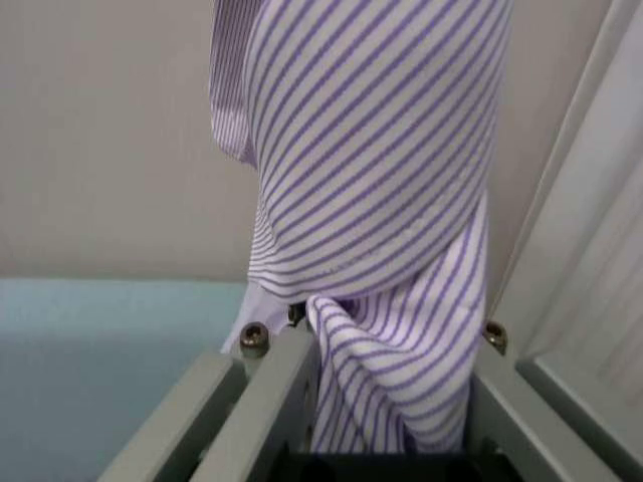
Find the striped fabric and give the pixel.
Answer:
(382, 250)

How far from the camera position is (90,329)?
21.89 inches
